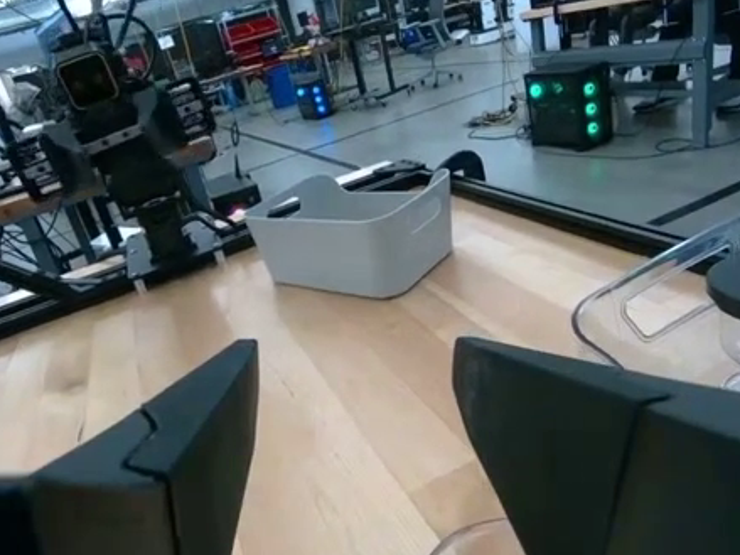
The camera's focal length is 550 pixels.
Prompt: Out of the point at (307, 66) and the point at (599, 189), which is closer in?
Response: the point at (599, 189)

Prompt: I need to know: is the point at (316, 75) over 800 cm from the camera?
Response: no

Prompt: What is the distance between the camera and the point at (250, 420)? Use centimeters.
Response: 9 cm

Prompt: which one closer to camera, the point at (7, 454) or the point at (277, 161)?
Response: the point at (7, 454)

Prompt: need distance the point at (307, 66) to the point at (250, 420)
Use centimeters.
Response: 558 cm

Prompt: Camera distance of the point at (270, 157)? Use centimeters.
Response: 462 cm

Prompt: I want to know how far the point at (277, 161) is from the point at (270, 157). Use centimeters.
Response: 14 cm

